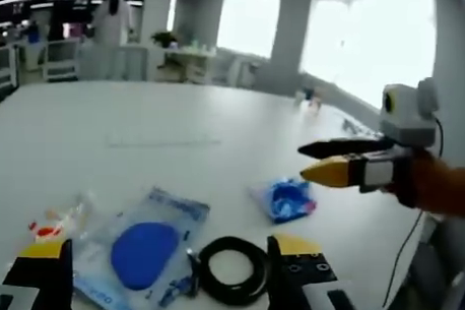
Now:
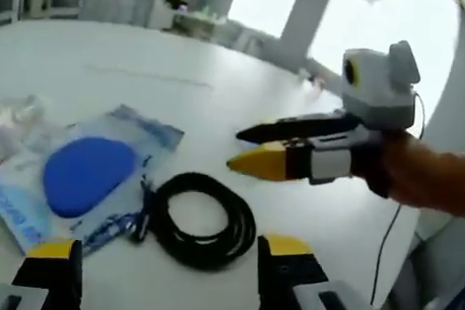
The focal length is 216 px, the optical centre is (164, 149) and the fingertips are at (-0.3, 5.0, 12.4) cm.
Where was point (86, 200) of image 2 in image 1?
[150, 274]
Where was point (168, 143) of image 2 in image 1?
[198, 217]
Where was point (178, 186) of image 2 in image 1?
[213, 249]
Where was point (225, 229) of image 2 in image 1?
[253, 275]
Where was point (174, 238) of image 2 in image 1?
[218, 288]
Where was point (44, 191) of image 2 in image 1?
[116, 274]
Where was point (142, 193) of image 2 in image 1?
[189, 261]
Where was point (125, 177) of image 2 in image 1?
[173, 251]
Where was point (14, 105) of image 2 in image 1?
[70, 209]
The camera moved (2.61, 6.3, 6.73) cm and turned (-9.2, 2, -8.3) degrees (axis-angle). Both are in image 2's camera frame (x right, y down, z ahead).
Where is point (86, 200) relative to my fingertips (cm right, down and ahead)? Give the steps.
In image 1: (150, 274)
Lens distortion: significant, but it mostly cancels in the depth
With the camera's turn undone = (150, 274) rotated by (9.2, -2, 8.3) degrees = (129, 228)
Shift in x = 129 − 86 = 43 px
Pixels from centre = 129 − 164 = -35 px
Depth = (focal length × move right − pixels from centre × move ahead) / shift = (216 × 2.61 − (-35) × 6.73) / 43 = (563.76 − (-235.55)) / 43 = 799.31 / 43 = 18.6 cm
Right of the camera ≈ -7.1 cm
Down from the camera ≈ 4.7 cm
From the fingertips = (right, down, depth) − fingertips = (-7.1, 4.7, 18.6) − (-0.3, 5.0, 12.4) = (-6.8, -0.3, 6.2) cm
Between the fingers? no
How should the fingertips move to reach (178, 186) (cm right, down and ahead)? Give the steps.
In image 1: (213, 249)
Lens distortion: too large to triangulate
Estimated depth ≈ 22.5 cm
Right of the camera = (x − centre x) × depth / focal length = (178 − 164) × 22.5 / 216 = 1.5 cm
Down from the camera = (y − centre y) × depth / focal length = (186 − 149) × 22.5 / 216 = 3.9 cm
From the fingertips = (right, down, depth) − fingertips = (1.5, 3.9, 22.5) − (-0.3, 5.0, 12.4) = (1.8, -1.1, 10.1) cm
Between the fingers? no
